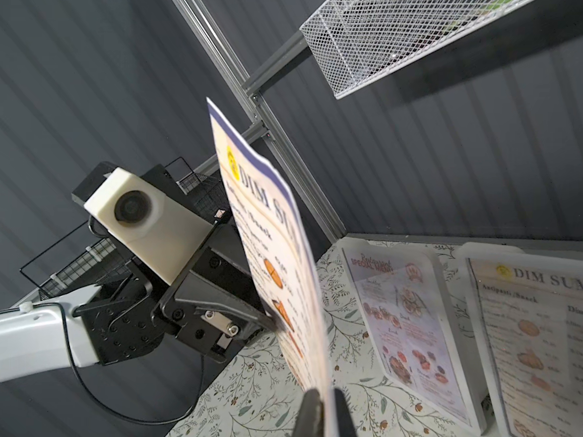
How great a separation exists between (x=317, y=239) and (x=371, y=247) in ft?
1.96

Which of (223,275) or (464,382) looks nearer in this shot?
(223,275)

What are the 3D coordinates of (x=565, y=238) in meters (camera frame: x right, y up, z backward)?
(0.450, -0.031, -0.499)

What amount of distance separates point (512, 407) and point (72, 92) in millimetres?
877

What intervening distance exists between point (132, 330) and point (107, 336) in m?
0.02

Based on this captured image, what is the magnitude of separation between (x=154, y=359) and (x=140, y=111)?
0.51 metres

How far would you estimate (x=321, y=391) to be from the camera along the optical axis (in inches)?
3.37

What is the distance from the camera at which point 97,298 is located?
1.075 feet

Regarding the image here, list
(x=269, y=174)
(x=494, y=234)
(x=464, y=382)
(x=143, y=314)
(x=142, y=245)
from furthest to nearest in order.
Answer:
(x=494, y=234)
(x=464, y=382)
(x=143, y=314)
(x=142, y=245)
(x=269, y=174)

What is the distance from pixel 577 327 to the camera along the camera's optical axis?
0.727 feet

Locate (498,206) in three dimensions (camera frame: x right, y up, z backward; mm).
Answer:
(371, 20, -558)

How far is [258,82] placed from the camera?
31.97 inches

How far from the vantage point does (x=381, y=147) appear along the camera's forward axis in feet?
2.25

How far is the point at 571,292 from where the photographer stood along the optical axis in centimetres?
21.6

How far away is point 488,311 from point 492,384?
8.6 cm

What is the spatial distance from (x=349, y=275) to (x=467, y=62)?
33.3cm

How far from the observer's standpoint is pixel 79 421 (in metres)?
0.72

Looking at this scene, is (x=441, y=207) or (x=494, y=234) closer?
(x=494, y=234)

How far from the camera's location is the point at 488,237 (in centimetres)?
59.5

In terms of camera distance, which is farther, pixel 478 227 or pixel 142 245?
pixel 478 227

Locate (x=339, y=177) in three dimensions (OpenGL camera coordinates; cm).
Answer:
(12.8, 10.1, -86.1)

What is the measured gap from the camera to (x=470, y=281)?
0.29m

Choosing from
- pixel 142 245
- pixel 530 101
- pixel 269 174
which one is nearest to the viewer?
pixel 269 174
